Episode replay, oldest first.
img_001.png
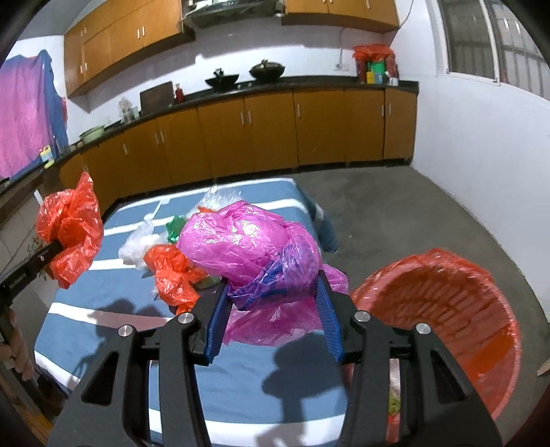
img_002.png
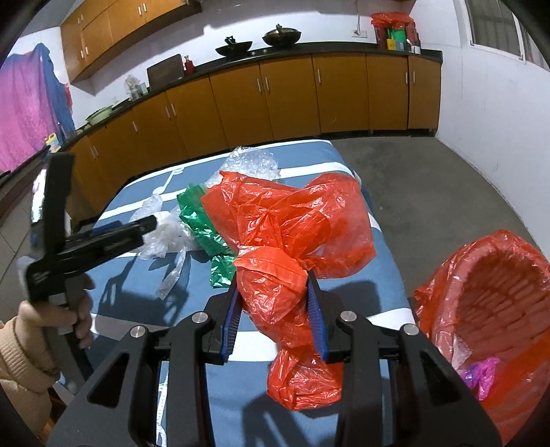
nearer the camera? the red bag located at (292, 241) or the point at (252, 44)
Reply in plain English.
Going with the red bag located at (292, 241).
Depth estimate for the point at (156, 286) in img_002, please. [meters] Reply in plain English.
The camera is 0.21 m from the point at (156, 286) in img_002.
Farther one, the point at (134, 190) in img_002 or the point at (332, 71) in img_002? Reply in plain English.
The point at (332, 71) in img_002, I'd say.
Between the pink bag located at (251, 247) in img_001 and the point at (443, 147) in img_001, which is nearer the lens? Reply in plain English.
Closer: the pink bag located at (251, 247) in img_001
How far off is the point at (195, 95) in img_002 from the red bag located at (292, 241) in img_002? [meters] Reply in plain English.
I get 1.69 m.
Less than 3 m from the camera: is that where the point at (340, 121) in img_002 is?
yes
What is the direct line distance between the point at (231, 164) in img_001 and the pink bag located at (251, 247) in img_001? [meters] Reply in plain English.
About 1.74 m.
